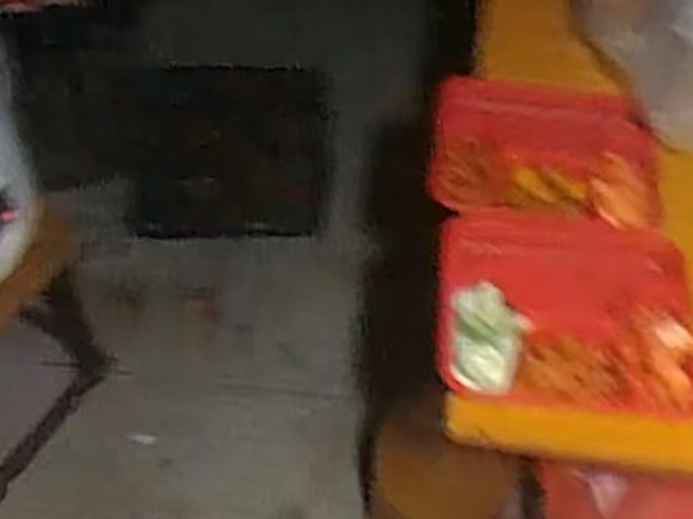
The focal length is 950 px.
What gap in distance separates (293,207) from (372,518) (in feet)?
1.824

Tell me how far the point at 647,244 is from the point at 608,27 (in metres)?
0.291

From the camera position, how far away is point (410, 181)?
63.13 inches

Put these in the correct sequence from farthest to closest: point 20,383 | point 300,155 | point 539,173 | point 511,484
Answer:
point 300,155, point 20,383, point 511,484, point 539,173

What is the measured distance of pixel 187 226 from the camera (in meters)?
1.725

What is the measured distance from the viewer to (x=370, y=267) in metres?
1.663

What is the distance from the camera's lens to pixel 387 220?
5.407ft

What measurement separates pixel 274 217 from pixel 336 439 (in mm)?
419

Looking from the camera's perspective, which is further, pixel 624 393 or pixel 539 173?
pixel 539 173

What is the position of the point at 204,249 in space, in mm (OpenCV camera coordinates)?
(-249, -18, 1678)

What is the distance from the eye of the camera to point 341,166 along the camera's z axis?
1.648 metres

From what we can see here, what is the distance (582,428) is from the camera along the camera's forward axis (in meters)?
0.779

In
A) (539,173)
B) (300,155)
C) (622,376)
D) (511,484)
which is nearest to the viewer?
(622,376)

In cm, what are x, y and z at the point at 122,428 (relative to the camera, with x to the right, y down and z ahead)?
(-35.4, 26.8, 152.4)

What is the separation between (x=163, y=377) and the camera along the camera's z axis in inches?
61.69

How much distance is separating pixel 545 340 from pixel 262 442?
2.718 feet

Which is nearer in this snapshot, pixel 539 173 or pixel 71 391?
pixel 539 173

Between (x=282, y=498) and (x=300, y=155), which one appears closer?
(x=282, y=498)

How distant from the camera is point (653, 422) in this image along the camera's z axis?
2.563 ft

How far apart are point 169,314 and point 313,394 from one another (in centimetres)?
28.6

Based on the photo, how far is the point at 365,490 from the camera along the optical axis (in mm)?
1473

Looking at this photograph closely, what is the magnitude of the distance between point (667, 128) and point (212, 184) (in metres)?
0.972

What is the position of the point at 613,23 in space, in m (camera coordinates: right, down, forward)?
(0.291, -0.257, 1.024)
